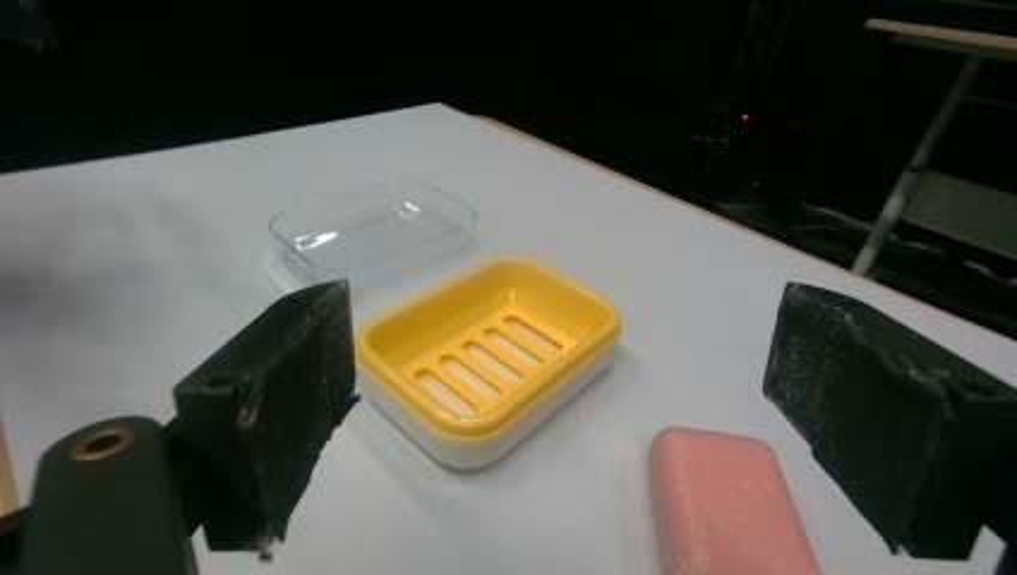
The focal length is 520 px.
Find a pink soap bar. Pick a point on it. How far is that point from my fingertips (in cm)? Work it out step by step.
Where the fingertips would meet: at (548, 317), depth ≈ 11.2 cm
Pink soap bar: at (725, 513), depth ≈ 19.8 cm
Forward = object depth - fingertip depth = 19.8 - 11.2 = 8.6 cm
Right of the fingertips ≈ 7.5 cm
Down from the fingertips ≈ 8.0 cm
Total distance = sqrt(forward^2 + right^2 + down^2) = sqrt(8.6^2 + 7.5^2 + 8.0^2) = 13.9 cm
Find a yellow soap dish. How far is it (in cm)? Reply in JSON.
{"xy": [485, 353], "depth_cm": 29.5}
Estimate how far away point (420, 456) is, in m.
0.247
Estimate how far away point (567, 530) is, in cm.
22.1
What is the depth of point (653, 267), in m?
0.402
